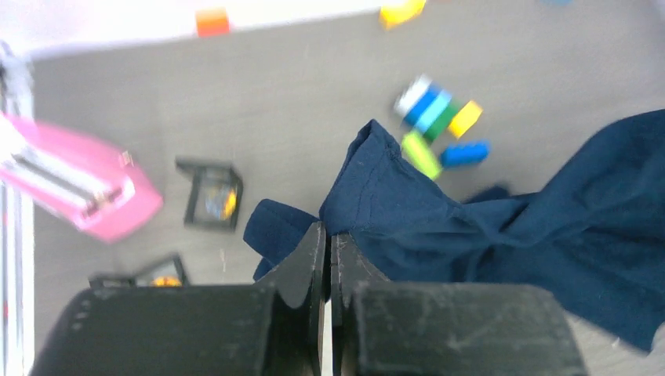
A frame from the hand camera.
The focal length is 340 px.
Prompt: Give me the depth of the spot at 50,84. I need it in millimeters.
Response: Along the camera's viewing axis, the spot at 50,84 is 516 millimeters out.

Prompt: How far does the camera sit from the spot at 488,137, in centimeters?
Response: The distance between the lens and the spot at 488,137 is 53.3 centimeters.

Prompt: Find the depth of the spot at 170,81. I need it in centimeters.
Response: The spot at 170,81 sits 52.9 centimeters from the camera.

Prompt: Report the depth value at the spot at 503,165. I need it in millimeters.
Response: Measured from the camera, the spot at 503,165 is 522 millimeters away.

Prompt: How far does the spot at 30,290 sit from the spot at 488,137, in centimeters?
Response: Going straight from the spot at 488,137 to the spot at 30,290 covers 68.2 centimeters.

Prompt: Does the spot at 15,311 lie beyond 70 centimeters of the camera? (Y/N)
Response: N

